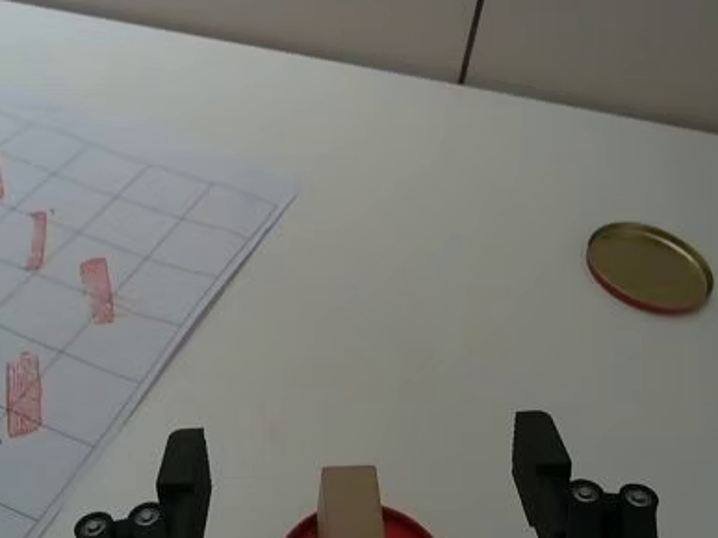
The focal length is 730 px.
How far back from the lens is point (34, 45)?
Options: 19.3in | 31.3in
19.3in
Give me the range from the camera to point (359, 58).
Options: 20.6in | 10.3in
20.6in
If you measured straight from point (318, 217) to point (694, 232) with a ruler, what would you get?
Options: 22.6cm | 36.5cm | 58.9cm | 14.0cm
22.6cm
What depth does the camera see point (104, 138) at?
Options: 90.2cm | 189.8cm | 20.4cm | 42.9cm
42.9cm
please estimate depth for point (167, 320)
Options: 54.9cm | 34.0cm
34.0cm
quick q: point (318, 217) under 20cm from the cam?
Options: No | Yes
No
